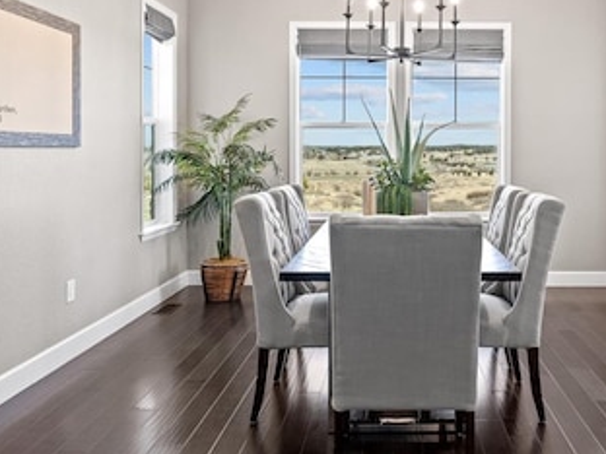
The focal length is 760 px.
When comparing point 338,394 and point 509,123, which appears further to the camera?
point 509,123

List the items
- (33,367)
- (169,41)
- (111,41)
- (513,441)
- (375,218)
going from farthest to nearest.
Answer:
(169,41), (111,41), (33,367), (513,441), (375,218)

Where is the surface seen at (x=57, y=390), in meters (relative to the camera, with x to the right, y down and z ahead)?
(-1.18, 0.78, 3.94)

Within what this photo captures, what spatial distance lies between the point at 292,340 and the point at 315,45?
11.9 ft

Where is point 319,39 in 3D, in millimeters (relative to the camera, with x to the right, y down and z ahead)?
(142, -1591, 6319)

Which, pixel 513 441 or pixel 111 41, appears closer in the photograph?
pixel 513 441

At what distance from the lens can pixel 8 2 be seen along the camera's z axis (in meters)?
3.64

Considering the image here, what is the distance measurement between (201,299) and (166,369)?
1.93 meters

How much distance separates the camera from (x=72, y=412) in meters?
3.62

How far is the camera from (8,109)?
12.1ft

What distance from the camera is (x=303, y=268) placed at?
309cm

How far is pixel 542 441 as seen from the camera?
305 cm

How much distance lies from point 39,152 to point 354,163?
10.1ft

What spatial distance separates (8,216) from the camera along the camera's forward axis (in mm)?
3751

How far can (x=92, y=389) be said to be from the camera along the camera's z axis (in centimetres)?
395

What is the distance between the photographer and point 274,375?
13.0 feet

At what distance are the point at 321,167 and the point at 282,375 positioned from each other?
2.81m

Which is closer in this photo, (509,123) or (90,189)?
(90,189)

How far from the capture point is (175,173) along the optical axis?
6.24 metres

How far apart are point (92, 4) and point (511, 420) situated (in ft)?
11.0

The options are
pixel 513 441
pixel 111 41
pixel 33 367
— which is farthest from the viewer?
pixel 111 41

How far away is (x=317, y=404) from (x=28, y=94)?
81.4 inches

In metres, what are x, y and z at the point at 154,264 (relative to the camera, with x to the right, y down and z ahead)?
(-1.10, 0.27, 5.95)
